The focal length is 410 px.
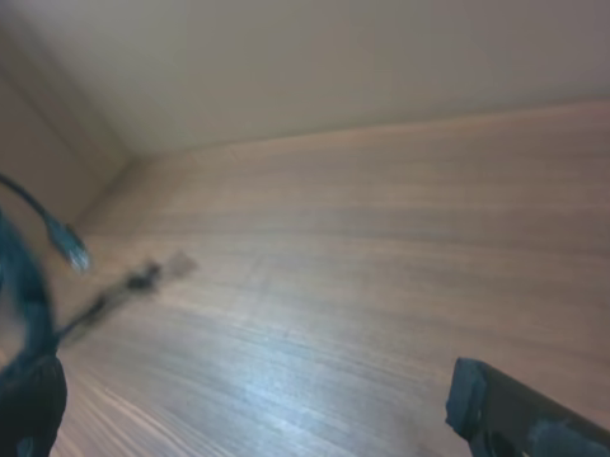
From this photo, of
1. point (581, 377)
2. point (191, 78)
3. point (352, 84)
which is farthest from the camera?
point (191, 78)

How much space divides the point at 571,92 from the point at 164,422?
62.5cm

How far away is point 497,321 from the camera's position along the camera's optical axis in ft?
1.249

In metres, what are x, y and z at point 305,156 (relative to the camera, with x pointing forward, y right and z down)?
(0.705, 0.000, -0.122)

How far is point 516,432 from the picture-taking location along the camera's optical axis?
7.8 centimetres

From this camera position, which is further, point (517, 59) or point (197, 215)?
point (197, 215)

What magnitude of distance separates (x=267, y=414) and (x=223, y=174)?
497mm

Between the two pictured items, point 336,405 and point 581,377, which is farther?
point 336,405

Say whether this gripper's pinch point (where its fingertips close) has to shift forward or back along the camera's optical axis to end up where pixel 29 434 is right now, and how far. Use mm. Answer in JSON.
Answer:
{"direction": "back", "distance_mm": 18}

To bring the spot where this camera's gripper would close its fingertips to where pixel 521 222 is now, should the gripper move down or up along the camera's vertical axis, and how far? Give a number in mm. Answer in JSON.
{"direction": "up", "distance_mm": 41}

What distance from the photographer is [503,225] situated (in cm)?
44.8

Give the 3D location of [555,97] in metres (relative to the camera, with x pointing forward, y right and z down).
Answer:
(0.548, 0.314, -0.166)

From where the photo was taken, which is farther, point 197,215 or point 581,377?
point 197,215

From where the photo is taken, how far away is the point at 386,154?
2.021ft

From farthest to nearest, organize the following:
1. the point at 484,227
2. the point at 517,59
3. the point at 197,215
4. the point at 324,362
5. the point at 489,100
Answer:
1. the point at 197,215
2. the point at 489,100
3. the point at 517,59
4. the point at 484,227
5. the point at 324,362

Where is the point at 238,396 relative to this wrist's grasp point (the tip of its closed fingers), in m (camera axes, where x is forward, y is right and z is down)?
(0.338, -0.062, 0.144)

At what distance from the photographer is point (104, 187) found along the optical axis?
0.998 meters

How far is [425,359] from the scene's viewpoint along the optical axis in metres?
0.382

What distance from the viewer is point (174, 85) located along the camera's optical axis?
809 millimetres

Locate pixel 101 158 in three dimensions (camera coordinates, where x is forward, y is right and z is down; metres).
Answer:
(0.990, -0.514, -0.178)

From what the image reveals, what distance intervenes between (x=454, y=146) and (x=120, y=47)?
65.7cm

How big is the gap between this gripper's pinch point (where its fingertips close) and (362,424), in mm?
307

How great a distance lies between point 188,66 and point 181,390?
57.8cm

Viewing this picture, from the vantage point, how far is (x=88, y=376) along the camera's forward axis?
1.799 feet

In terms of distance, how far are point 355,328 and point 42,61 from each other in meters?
0.916

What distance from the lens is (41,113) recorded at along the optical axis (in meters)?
0.875

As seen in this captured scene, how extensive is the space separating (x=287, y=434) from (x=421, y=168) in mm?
367
